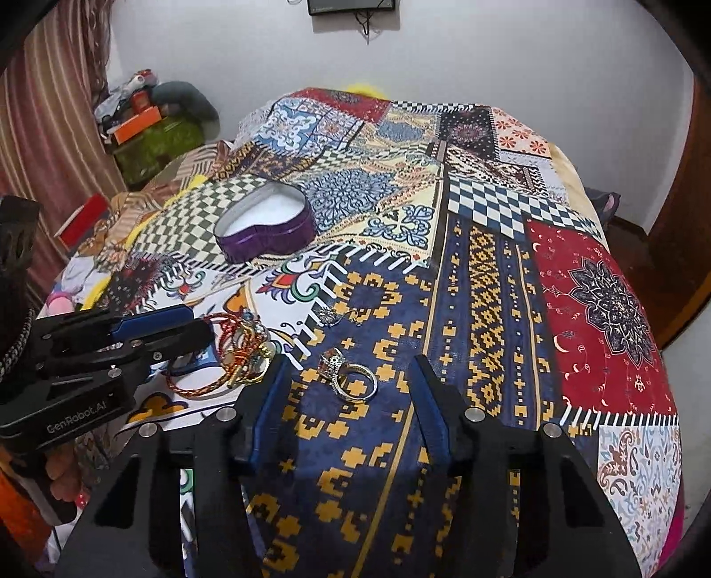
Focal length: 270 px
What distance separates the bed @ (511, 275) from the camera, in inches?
7.2 inches.

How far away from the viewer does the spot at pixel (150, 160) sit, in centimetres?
109.7 centimetres.

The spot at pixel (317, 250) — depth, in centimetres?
19.6 centimetres.

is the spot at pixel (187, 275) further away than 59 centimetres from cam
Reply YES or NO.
NO.

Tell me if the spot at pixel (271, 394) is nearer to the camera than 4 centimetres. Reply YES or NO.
NO.

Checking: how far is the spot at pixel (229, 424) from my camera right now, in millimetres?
70 millimetres.

